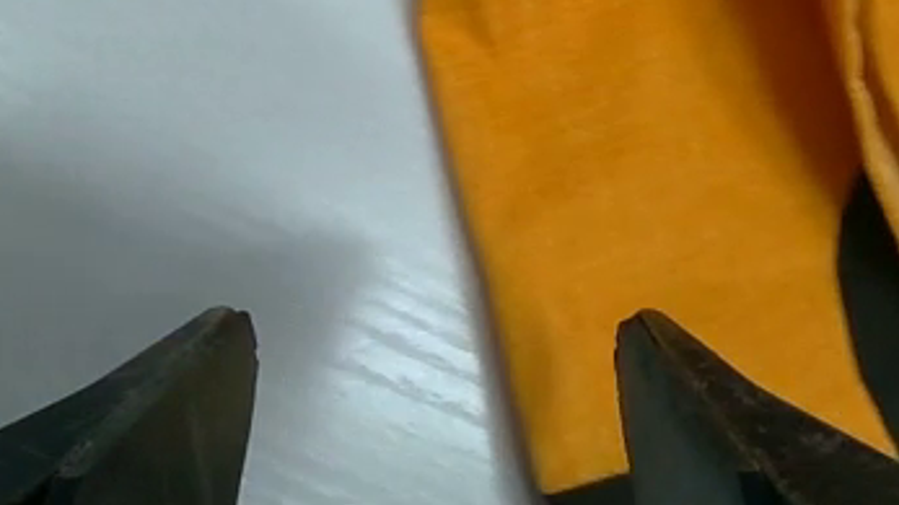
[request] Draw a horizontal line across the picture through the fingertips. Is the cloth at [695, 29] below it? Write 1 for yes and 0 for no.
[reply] 0
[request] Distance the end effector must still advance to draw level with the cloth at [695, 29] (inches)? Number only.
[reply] 3.7
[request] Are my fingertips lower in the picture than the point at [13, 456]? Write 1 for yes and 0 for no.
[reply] 0
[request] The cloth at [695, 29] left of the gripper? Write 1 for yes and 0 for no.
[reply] 0
